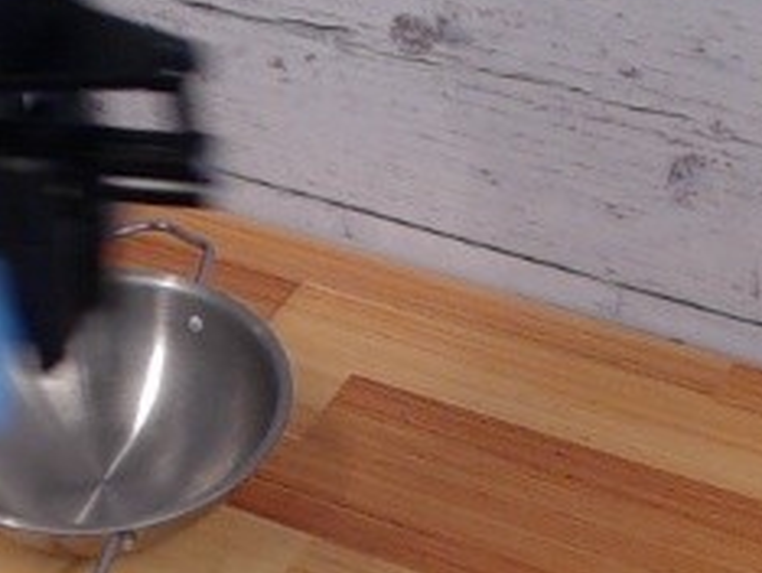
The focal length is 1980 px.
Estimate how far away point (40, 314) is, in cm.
39.0
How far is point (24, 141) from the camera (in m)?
0.368
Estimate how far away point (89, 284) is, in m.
0.408
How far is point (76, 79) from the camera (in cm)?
35.5
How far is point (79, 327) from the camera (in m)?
0.393
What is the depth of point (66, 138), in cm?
36.7
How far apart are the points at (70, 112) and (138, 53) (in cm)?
1.8
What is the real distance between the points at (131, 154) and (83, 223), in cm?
1.8
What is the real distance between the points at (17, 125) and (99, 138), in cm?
1.8
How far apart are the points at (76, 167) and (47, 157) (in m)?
0.009
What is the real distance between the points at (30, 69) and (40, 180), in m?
0.020
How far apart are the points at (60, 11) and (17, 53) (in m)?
0.016
